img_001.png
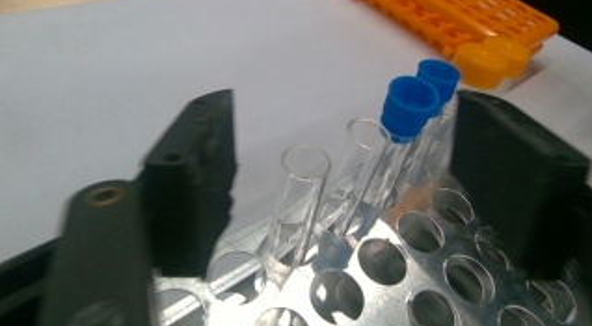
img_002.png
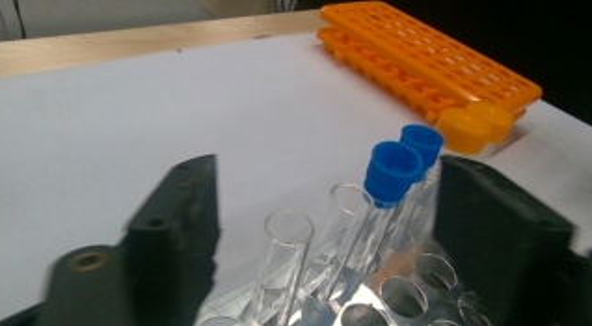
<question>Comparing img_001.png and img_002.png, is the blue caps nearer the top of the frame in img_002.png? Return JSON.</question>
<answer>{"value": "no"}</answer>
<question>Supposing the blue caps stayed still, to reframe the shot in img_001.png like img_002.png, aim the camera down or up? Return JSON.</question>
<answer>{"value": "up"}</answer>
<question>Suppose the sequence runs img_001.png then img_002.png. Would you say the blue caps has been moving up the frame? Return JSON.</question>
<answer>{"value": "no"}</answer>
